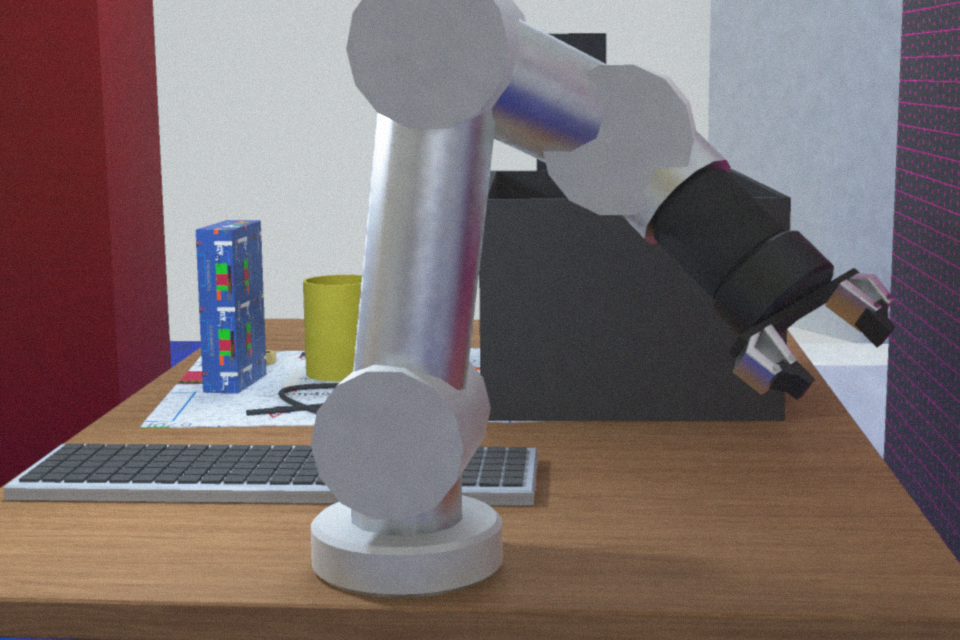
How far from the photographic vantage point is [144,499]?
3.724ft

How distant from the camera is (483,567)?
947 mm

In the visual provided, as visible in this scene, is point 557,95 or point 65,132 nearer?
point 557,95

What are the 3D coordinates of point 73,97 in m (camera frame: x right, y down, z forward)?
(-0.900, -0.493, 3.089)

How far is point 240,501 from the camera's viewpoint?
1130 millimetres

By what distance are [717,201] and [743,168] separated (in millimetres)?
5910

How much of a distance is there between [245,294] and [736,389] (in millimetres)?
542

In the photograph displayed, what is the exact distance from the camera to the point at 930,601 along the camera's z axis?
910mm

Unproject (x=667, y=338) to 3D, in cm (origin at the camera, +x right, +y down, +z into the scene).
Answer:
(18.3, 1.8, 136.6)

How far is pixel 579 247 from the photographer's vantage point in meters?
1.353

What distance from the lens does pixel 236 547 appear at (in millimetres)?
1028

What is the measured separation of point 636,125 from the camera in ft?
3.074

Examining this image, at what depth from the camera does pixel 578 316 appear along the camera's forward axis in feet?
4.478

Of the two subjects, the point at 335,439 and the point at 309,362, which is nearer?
the point at 335,439

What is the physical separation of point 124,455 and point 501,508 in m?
0.344

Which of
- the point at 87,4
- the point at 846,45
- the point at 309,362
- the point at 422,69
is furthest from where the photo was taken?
the point at 846,45

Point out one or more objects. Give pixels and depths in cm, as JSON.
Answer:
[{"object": "mug", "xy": [331, 325], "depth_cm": 156.1}]

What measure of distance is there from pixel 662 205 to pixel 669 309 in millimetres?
428
